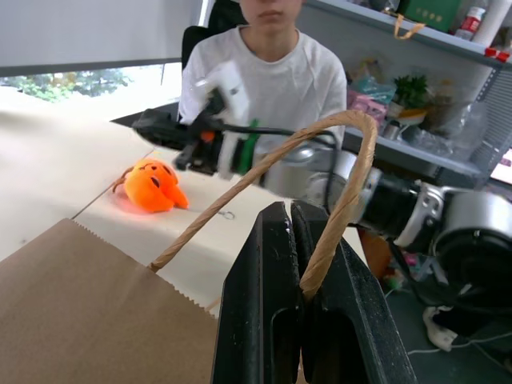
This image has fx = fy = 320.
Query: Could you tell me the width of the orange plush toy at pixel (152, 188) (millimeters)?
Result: 70 mm
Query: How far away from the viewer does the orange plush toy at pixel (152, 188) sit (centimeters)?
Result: 42.2 cm
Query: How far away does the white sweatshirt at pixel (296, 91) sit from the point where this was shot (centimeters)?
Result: 84.3 cm
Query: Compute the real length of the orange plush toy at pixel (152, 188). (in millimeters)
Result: 98 mm
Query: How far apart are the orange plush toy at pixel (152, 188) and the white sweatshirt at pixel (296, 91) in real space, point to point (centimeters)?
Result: 55.3 cm
